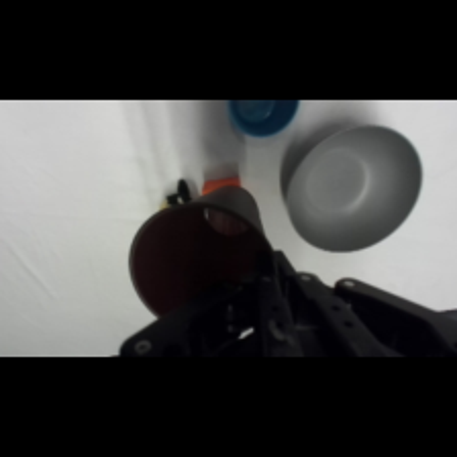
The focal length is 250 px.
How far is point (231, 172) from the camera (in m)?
0.377
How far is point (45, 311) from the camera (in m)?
0.480
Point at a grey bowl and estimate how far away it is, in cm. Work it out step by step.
Location: (356, 188)
Opposite edges: (315, 147), (394, 227)
Span in pixels = √((394 − 315)² + (227 − 147)²) = 112 px
Real span ≈ 15.9 cm
Distance from the camera = focal length × real span ÷ span in pixels = 250 × 15.9 ÷ 112 = 35.5 cm
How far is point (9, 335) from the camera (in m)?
0.503
